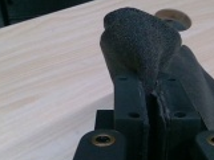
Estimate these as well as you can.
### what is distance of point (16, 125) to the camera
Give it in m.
0.257m

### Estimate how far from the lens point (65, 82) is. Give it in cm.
29.3cm

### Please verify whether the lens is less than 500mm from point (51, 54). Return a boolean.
true

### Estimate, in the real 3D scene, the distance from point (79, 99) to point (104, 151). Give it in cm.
21.2cm

